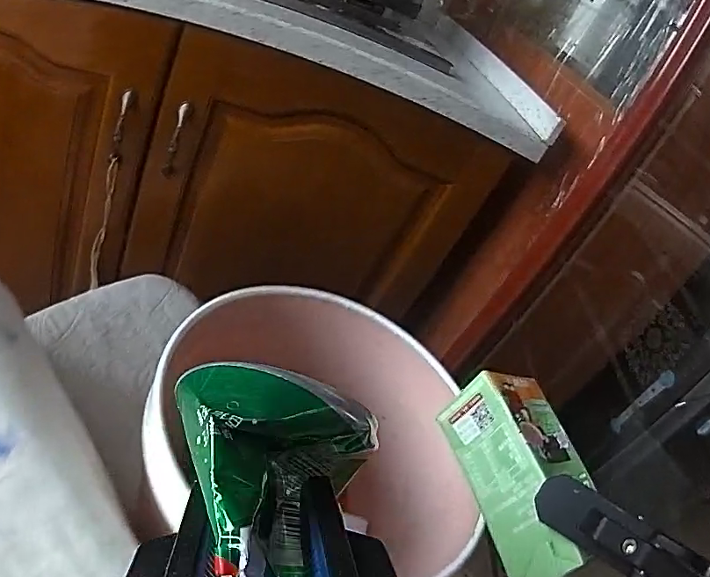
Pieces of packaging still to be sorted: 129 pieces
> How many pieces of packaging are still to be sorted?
There are 129 pieces still to be sorted.
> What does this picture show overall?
A gripper holds a crumpled green wrapper over an open bin with a pinkish inside, with a light green box to the right and brown wooden cabinets behind.
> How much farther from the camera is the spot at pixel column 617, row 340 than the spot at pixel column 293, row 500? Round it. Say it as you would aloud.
forty-five centimetres
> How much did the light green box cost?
The photo doesn't show what the box cost, so I can't tell.
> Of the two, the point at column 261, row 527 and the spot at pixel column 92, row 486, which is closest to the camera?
the point at column 261, row 527
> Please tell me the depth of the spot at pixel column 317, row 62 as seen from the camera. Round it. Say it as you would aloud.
fifty-eight centimetres
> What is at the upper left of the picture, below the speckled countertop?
Brown wooden cabinet doors with metal handles.
